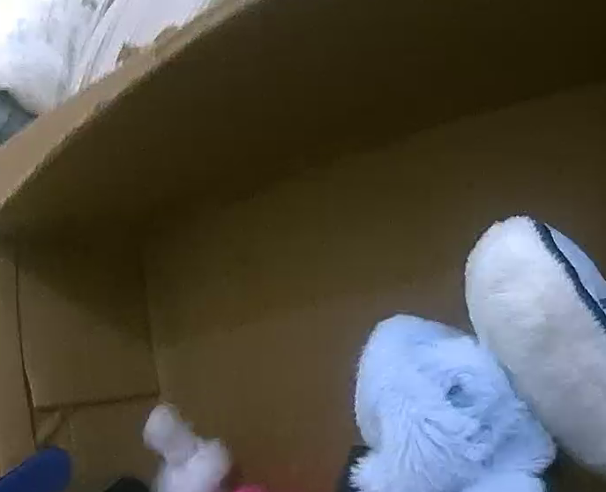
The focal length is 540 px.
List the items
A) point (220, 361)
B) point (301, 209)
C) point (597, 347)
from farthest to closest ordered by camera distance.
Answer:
point (220, 361) > point (301, 209) > point (597, 347)

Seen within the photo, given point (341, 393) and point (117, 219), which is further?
point (117, 219)

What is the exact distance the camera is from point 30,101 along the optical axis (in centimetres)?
55.3

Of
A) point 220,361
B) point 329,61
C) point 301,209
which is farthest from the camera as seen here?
point 220,361

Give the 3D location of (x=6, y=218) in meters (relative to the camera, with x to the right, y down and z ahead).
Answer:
(-0.132, -0.017, 0.214)

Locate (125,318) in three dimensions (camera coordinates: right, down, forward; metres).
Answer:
(-0.097, 0.035, 0.282)

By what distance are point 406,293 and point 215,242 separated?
10.7 cm

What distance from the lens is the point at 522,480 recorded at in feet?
0.286

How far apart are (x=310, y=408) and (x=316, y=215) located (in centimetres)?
8.0

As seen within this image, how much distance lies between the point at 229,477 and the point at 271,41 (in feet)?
0.637

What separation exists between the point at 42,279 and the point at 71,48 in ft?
1.593

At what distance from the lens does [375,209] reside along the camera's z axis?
0.211 m

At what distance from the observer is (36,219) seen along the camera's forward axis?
22.2 centimetres

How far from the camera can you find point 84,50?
0.615 m

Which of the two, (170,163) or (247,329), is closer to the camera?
(170,163)

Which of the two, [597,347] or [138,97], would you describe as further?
[138,97]

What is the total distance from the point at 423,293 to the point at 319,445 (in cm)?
7.8

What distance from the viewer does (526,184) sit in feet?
0.573

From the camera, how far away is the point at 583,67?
152mm

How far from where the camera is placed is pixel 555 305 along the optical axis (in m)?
0.091

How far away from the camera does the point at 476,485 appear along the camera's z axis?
0.088 meters

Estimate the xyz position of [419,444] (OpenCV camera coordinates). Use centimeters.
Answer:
(2.1, 3.6, 9.3)

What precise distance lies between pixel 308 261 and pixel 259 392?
63mm
